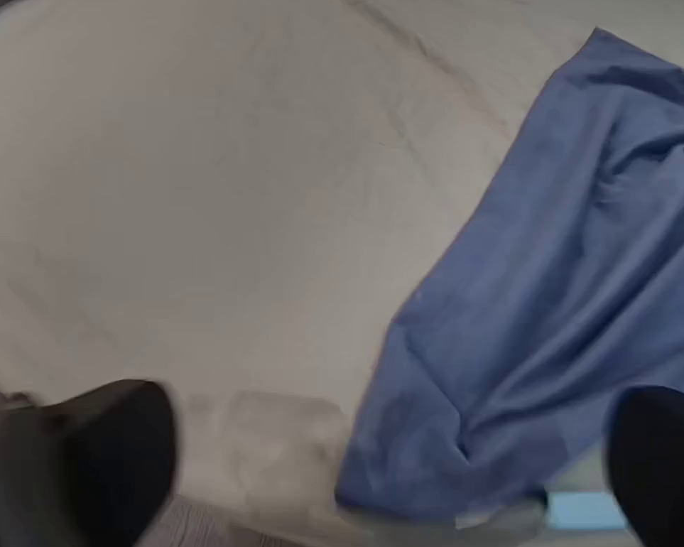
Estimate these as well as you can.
**What is the depth value of the spot at <535, 256> (m)?**
~0.200 m.

**What is the depth value of the spot at <271, 421> (m)?**
~0.163 m.

**What is the depth value of the spot at <471, 231> (m)?**
~0.212 m.

**What is the depth value of the spot at <106, 32> (m)?**
~0.358 m.

**What is the depth value of the spot at <344, 25> (m)?**
~0.350 m.

